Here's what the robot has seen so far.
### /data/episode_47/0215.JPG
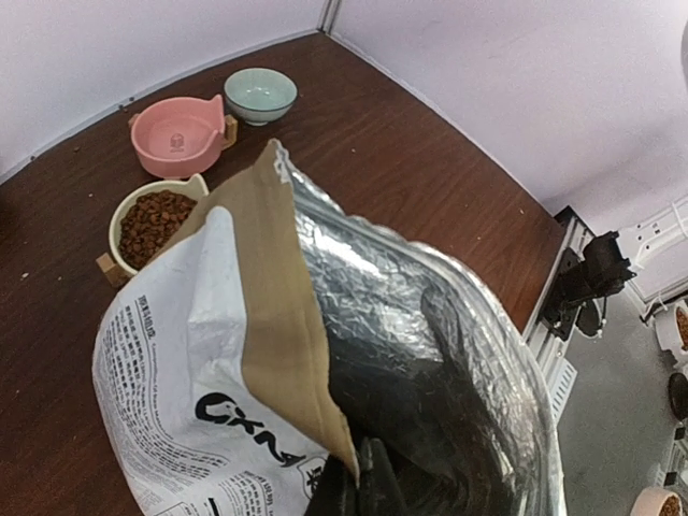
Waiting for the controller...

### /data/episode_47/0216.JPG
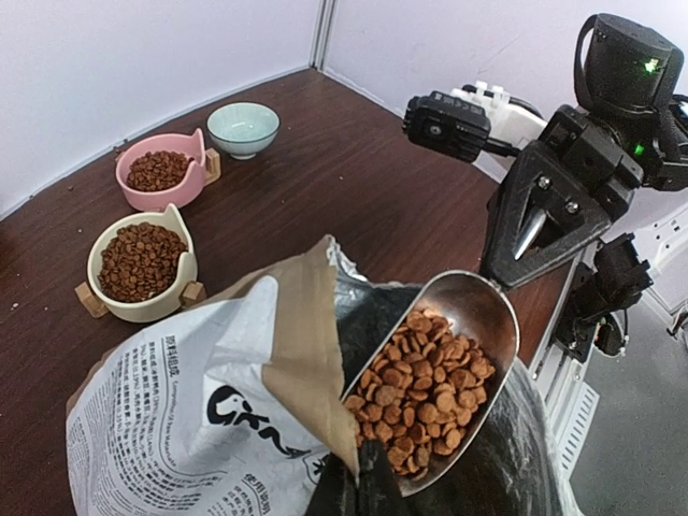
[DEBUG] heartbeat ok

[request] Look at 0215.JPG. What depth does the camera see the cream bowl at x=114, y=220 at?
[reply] It's about 13.2 in away.
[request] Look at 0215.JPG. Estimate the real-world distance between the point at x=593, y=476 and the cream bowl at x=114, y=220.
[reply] Close to 29.7 in.
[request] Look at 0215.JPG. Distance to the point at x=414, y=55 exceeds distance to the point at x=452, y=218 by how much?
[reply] Close to 5.1 in.
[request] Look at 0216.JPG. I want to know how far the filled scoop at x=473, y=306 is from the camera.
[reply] Roughly 6.7 in from the viewpoint.
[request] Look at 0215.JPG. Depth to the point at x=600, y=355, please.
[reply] Close to 20.9 in.
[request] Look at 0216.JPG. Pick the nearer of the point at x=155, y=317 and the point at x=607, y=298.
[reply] That would be the point at x=155, y=317.
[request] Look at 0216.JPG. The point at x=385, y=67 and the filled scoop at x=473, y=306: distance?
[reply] About 28.1 in.
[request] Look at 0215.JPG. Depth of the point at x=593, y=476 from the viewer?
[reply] Looks like 16.6 in.
